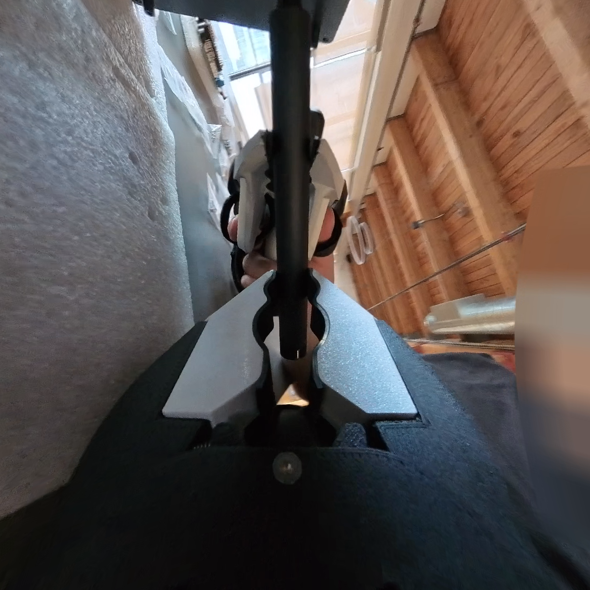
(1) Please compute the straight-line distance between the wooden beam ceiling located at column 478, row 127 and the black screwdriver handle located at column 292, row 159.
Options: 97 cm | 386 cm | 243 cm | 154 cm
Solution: 386 cm
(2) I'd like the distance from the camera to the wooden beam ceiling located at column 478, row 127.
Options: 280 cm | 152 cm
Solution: 280 cm
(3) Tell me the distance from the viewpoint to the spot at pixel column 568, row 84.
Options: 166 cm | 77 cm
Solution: 166 cm
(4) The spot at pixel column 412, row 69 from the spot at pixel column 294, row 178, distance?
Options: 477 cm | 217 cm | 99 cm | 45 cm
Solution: 477 cm
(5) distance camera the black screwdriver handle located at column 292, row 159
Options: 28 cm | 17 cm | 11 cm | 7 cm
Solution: 11 cm
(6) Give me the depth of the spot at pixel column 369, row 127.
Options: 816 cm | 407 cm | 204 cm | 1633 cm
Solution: 407 cm
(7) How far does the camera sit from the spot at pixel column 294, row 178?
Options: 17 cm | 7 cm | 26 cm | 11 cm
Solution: 11 cm
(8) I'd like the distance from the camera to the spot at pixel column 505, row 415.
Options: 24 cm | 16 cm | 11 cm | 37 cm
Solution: 24 cm
